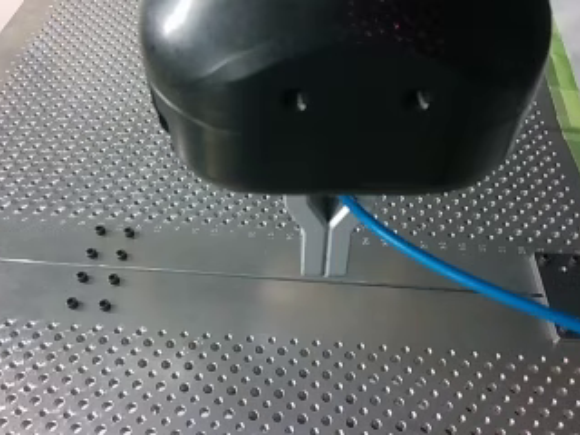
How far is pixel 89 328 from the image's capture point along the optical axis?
1.626 feet

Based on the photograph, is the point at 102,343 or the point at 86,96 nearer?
the point at 102,343

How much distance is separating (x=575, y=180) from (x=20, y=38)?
0.776 metres

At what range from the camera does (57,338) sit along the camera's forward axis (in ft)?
1.610

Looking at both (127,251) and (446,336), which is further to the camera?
(127,251)

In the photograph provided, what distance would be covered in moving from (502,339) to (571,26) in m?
0.620

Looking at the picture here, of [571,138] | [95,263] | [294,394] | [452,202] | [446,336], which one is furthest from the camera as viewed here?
[571,138]

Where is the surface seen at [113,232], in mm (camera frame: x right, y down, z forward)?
(-184, 16, 573)

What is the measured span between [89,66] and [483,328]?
614 millimetres

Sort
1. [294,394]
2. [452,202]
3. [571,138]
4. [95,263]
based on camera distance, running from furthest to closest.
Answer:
[571,138], [452,202], [95,263], [294,394]

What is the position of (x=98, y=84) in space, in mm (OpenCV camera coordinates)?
(-257, -179, 746)

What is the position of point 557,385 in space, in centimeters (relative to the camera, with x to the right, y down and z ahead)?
(23.0, 14.4, 47.4)

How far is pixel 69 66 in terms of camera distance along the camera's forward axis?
0.772m

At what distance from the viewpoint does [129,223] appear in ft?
1.907

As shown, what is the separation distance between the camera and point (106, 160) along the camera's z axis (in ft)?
2.124

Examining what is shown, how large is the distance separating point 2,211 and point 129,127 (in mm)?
180

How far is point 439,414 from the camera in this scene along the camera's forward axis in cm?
45.1

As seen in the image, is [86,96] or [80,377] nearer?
[80,377]

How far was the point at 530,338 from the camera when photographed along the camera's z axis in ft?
1.652

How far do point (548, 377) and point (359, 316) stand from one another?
16.9 cm

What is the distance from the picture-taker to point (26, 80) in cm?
74.7

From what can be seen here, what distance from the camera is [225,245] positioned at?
566mm

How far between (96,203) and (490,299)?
1.377 ft
